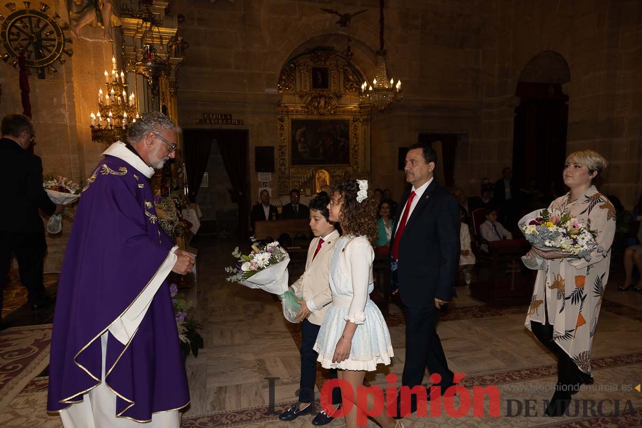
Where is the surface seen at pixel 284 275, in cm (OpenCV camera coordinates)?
(-24, 41, 278)

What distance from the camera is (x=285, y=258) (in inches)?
109

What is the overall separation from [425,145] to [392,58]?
33.9 ft

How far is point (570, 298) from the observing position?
3.00 metres

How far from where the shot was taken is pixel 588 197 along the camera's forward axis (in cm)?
304

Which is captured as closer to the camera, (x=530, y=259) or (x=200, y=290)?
(x=530, y=259)

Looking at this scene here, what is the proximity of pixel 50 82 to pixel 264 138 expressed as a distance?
604 cm

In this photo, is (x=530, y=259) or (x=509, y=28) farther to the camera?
(x=509, y=28)

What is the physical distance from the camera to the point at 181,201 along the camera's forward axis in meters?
7.20

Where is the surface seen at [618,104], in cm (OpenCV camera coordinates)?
(656, -241, 913)

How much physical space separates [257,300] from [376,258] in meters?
1.88

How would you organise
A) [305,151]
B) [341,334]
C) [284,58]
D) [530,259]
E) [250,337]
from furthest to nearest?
[305,151] > [284,58] > [250,337] > [530,259] > [341,334]

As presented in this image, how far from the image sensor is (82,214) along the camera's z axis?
7.55ft

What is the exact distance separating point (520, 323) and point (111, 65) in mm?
6691

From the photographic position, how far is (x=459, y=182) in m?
13.8

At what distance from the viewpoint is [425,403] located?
3.18m

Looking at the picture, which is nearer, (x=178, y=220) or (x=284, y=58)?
(x=178, y=220)

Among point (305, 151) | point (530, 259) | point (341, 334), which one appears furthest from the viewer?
point (305, 151)

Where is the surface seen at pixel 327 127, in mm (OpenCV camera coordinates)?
(228, -2968, 14148)

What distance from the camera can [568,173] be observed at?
3.08 metres

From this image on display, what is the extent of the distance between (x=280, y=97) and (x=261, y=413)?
9856 mm

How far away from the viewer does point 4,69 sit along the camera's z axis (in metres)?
6.46

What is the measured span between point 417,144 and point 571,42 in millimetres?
9462
